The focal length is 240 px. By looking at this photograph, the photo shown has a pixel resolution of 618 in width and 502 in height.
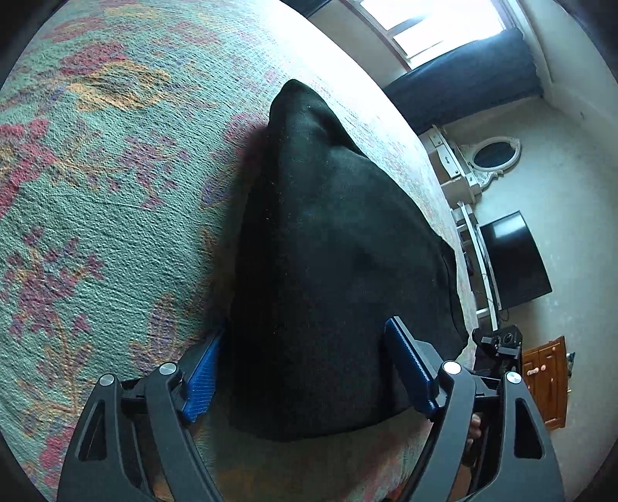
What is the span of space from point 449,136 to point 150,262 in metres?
3.40

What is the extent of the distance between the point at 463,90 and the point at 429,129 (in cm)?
76.0

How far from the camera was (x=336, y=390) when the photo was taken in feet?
0.32

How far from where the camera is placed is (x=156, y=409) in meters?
0.05

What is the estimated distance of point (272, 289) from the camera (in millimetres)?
99

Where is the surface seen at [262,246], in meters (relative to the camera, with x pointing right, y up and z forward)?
(-0.021, 0.006, 0.109)

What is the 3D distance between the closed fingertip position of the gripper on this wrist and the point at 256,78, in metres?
0.26

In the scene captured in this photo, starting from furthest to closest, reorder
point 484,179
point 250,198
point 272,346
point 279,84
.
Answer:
point 484,179, point 279,84, point 250,198, point 272,346

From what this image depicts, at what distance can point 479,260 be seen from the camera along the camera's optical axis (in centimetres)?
151.9

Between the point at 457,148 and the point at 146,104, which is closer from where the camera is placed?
the point at 146,104

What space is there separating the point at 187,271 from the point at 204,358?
4.1cm

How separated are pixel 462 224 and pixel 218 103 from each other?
2.22 metres

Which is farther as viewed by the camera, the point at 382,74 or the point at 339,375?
the point at 382,74

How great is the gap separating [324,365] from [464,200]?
260.5cm

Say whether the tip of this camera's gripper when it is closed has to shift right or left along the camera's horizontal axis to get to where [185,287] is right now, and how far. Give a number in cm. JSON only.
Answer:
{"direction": "left", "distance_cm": 5.5}

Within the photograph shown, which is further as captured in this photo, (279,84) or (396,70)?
(396,70)

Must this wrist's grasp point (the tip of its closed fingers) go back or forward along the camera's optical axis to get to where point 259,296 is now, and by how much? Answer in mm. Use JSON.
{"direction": "back", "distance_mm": 30}

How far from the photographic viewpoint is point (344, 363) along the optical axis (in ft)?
0.35

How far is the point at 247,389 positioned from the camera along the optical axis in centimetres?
9.2

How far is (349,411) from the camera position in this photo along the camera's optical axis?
0.10 metres

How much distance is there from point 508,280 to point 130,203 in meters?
2.09

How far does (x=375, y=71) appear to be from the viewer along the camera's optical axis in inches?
83.23

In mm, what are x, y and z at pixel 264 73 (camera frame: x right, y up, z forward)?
(-55, 229, 222)

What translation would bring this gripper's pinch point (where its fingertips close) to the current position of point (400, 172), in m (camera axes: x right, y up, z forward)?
(0.206, 0.231, 0.349)

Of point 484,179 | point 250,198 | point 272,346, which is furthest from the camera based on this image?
point 484,179

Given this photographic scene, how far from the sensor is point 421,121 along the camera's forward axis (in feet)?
7.87

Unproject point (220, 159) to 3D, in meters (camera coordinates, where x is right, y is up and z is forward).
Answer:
(-0.056, 0.065, 0.135)
